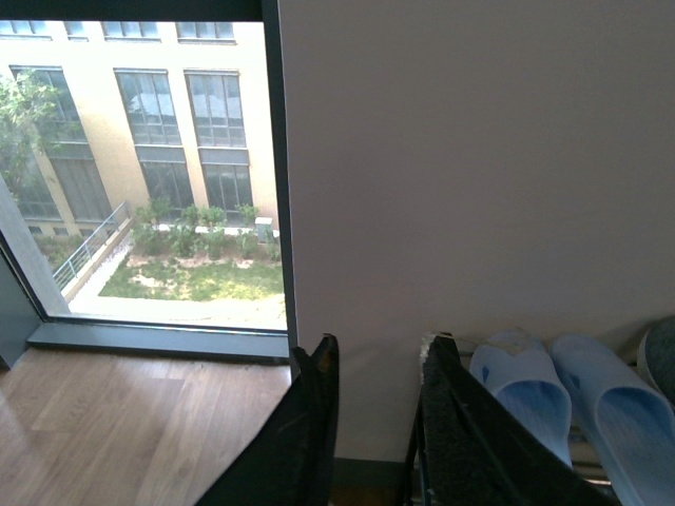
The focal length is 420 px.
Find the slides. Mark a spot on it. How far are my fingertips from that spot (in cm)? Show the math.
Where the fingertips would meet: pixel (374, 347), depth ~ 10.2 cm
Slides: pixel (599, 385), depth ~ 45.9 cm
Forward = object depth - fingertip depth = 45.9 - 10.2 = 35.7 cm
Right of the fingertips ~ 28.0 cm
Down from the fingertips ~ 11.8 cm
Total distance = sqrt(forward**2 + right**2 + down**2) = sqrt(35.7**2 + 28.0**2 + 11.8**2) = 46.9 cm
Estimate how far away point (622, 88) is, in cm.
37.2
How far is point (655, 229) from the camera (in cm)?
45.3
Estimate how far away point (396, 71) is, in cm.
37.7
